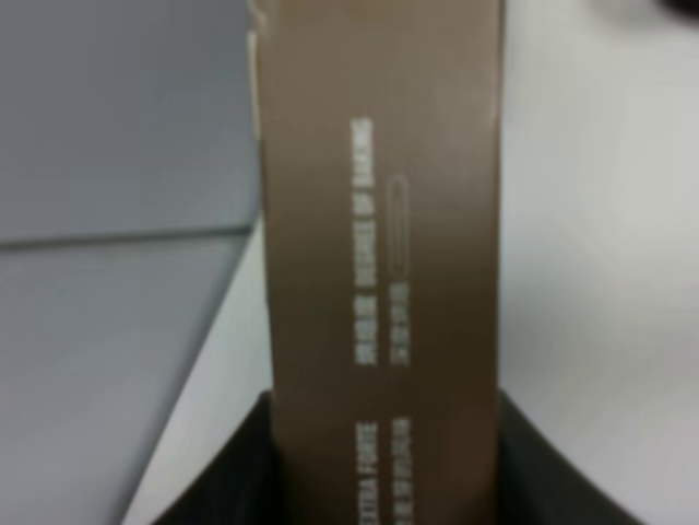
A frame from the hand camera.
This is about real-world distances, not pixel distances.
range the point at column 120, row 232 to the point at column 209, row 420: 7cm
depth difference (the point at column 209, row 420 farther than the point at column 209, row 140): 4cm
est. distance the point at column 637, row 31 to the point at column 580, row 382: 7cm
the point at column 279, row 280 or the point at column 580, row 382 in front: the point at column 279, row 280
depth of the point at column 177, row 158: 15cm
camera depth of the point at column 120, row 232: 15cm
